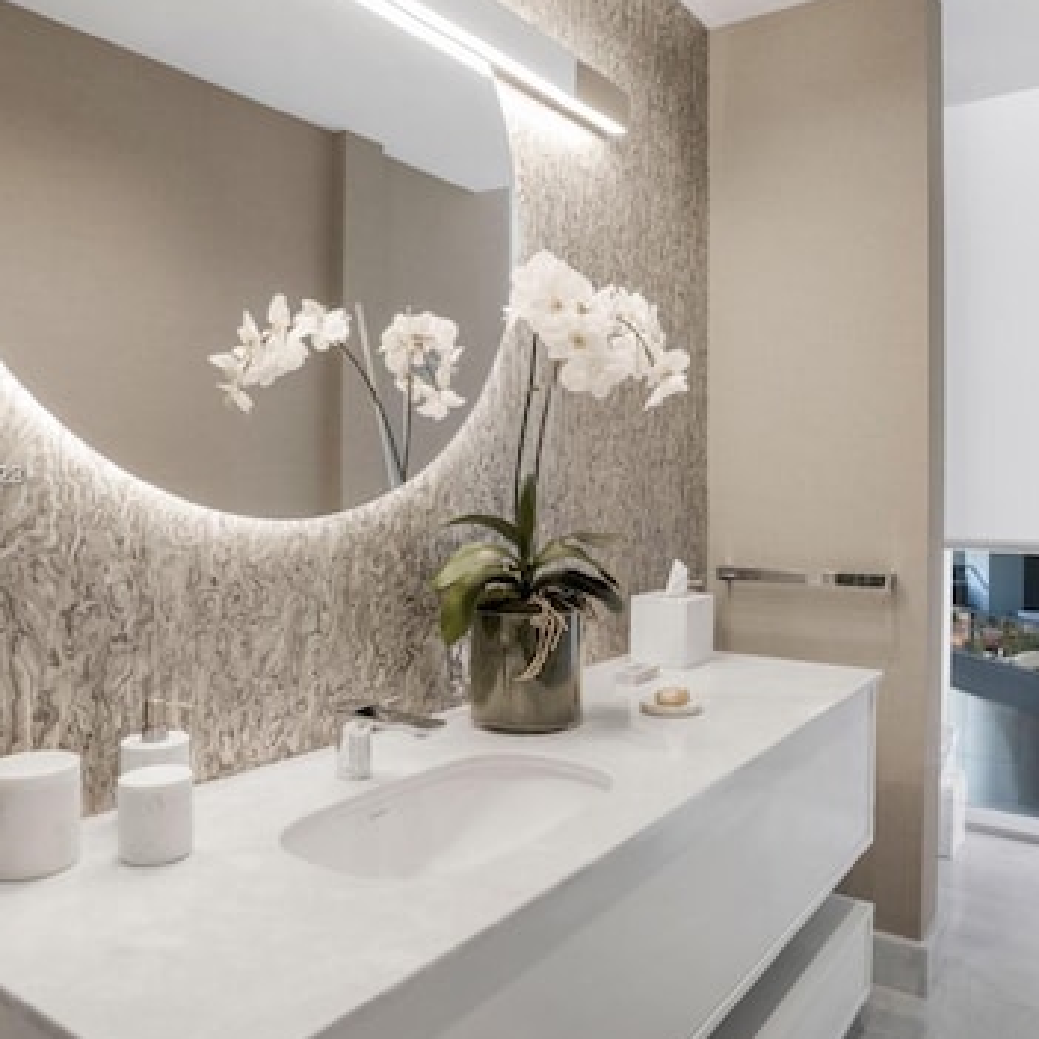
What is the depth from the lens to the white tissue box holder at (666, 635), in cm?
198.3
